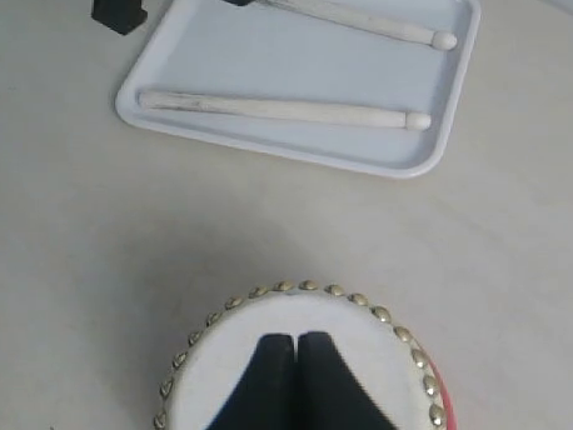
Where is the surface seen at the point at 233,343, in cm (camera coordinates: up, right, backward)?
(-5.6, -2.3, -26.9)

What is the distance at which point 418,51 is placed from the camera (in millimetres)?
479

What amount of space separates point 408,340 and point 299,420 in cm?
18.9

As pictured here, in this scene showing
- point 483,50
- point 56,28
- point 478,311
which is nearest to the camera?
point 478,311

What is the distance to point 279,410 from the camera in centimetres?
8.8

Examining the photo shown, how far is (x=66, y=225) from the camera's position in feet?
1.47

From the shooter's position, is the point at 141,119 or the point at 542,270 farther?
the point at 141,119

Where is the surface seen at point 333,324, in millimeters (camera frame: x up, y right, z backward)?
(-48, 20, -269)

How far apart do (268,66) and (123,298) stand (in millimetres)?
215

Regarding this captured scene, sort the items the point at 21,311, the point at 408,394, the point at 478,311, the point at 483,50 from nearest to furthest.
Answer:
1. the point at 408,394
2. the point at 478,311
3. the point at 21,311
4. the point at 483,50

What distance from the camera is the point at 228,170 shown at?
17.73 inches

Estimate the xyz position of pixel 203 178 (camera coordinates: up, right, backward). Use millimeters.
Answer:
(27, -61, -450)

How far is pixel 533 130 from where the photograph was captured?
430 millimetres

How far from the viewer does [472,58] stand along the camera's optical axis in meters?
0.47

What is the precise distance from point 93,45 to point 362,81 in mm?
241

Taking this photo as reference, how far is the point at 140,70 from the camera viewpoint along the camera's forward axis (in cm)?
50.8

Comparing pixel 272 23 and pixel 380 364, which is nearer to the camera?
pixel 380 364

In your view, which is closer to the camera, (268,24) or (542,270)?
(542,270)

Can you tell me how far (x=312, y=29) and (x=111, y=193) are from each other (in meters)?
0.21

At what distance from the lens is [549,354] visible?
352mm

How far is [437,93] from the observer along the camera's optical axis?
455 mm

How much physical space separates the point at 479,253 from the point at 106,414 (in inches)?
9.78

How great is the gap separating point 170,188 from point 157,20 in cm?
18.1
